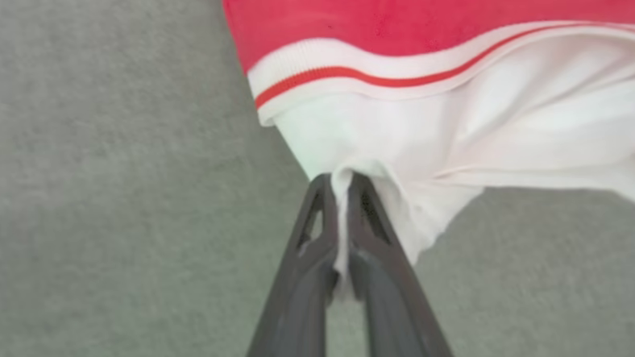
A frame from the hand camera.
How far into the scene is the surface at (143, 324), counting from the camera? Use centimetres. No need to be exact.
Maybe 15 centimetres.
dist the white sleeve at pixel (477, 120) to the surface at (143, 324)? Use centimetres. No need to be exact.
Roughly 14 centimetres in a straight line.
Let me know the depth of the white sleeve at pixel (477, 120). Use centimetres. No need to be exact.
13 centimetres, roughly.
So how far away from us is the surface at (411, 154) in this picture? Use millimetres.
Estimated at 131 millimetres.
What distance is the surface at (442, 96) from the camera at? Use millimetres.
I'd say 135 millimetres.
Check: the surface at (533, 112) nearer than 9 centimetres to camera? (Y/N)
N
